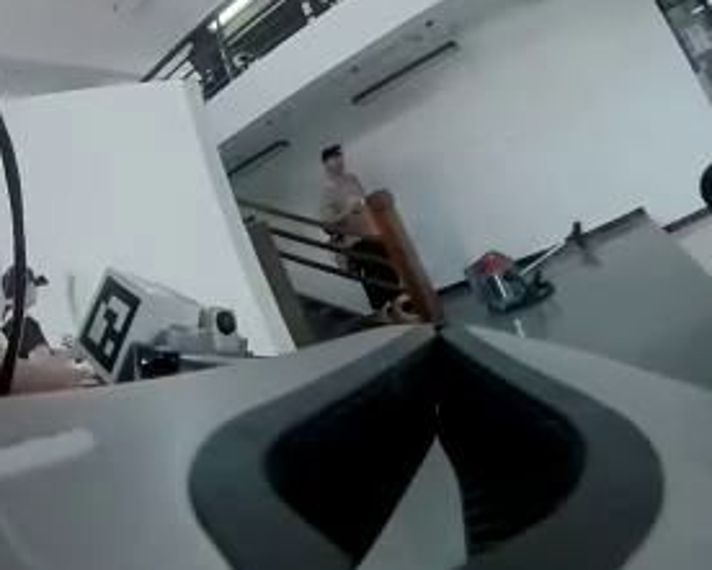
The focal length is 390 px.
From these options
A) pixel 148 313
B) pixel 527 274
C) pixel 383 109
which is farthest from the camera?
pixel 383 109

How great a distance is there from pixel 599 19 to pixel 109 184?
4059 millimetres

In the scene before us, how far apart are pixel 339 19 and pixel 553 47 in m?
2.09

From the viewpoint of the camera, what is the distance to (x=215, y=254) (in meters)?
1.76

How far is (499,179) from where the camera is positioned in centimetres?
355.0

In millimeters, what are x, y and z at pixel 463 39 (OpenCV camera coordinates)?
(1011, -2392, 3220)

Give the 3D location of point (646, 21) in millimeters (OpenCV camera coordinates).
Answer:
(2723, -2321, 2410)

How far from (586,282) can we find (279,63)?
3.17 meters

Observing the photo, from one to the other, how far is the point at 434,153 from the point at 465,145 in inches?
13.19

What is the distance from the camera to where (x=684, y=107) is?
2546 mm

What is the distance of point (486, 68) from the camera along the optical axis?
10.581 ft

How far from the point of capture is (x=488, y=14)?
119.07 inches

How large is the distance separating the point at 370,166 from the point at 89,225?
3.02 meters

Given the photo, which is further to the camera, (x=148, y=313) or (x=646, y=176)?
(x=646, y=176)

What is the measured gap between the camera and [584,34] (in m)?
2.71

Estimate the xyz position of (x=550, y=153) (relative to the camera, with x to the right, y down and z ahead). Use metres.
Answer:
(1.850, -1.177, 3.254)

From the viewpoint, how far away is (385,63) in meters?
3.56

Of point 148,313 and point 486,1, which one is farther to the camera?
point 486,1

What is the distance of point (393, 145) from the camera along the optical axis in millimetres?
3888

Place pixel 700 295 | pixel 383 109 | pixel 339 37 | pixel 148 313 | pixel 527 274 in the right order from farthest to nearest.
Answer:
pixel 383 109 > pixel 527 274 > pixel 339 37 > pixel 700 295 > pixel 148 313

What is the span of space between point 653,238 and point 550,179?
114.3cm

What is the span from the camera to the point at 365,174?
4118 millimetres
